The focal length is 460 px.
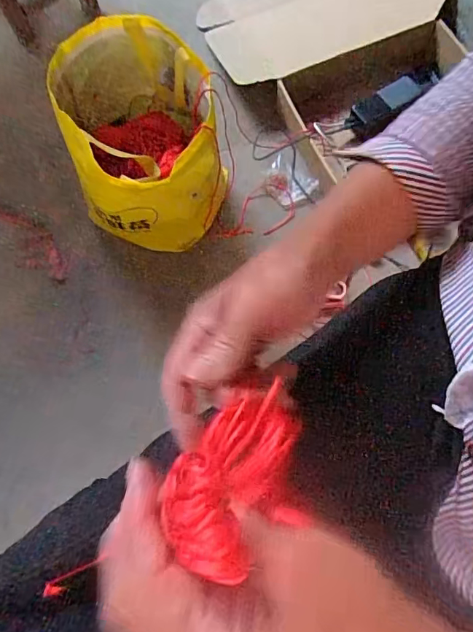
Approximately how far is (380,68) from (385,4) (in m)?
0.140

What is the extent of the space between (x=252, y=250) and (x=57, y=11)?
0.695m

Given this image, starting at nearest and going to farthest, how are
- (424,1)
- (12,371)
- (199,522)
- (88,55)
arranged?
1. (199,522)
2. (88,55)
3. (12,371)
4. (424,1)

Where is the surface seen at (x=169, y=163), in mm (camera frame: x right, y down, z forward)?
(-102, -233, 705)

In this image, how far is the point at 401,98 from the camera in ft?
2.639

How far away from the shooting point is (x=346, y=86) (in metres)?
0.847

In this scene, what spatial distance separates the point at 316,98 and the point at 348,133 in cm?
10.0

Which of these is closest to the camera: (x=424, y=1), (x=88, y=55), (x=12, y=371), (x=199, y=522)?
(x=199, y=522)

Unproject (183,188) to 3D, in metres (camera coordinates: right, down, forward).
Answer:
(-0.075, -0.180, 0.653)

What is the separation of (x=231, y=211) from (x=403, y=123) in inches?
19.99

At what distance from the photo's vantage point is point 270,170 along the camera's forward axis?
2.745ft

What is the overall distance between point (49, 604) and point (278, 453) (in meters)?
0.280

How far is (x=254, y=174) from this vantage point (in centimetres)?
86.0

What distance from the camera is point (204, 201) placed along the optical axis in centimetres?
71.1

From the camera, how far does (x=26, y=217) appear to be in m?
0.826

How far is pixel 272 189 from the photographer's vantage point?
818 millimetres

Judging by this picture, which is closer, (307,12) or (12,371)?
(12,371)

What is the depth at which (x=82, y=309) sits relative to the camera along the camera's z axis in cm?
77.4

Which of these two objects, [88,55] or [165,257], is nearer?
[88,55]

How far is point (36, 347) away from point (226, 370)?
23.71 inches

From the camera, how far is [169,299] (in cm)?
77.7

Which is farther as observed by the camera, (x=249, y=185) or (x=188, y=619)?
(x=249, y=185)

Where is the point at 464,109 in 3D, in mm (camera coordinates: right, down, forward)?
(158, -143, 317)
